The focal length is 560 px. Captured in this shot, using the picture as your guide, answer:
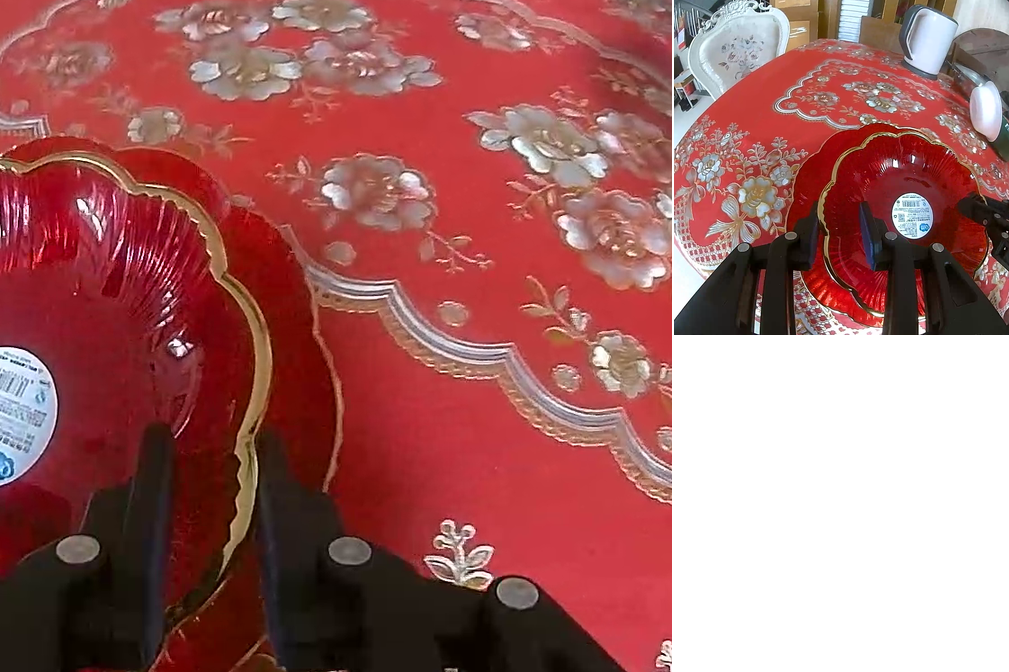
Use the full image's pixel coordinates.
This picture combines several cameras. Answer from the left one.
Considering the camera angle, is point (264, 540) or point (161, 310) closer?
point (264, 540)

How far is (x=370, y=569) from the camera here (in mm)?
78

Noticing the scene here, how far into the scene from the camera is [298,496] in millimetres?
95

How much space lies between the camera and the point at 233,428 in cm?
12.1

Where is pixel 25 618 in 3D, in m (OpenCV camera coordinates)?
(-0.038, 0.038, 0.058)

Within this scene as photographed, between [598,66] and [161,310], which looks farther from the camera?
[598,66]

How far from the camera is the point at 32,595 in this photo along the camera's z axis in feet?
0.203

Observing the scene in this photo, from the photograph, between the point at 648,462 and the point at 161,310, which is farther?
the point at 648,462

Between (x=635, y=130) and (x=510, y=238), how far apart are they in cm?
13.1

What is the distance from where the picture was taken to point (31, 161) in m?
0.142

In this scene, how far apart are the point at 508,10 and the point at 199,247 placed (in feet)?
1.011

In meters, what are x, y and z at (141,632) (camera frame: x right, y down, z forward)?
(-0.024, 0.041, 0.065)

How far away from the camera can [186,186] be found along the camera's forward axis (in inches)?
6.17

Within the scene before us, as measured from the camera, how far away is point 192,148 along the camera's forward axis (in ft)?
0.779

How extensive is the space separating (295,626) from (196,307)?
8.8cm

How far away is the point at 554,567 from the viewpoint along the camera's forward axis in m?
0.165

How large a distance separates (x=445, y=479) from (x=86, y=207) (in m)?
0.141

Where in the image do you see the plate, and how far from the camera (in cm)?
[304,321], 14.1 cm

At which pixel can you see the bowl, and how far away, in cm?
[53,268], 15.1 cm
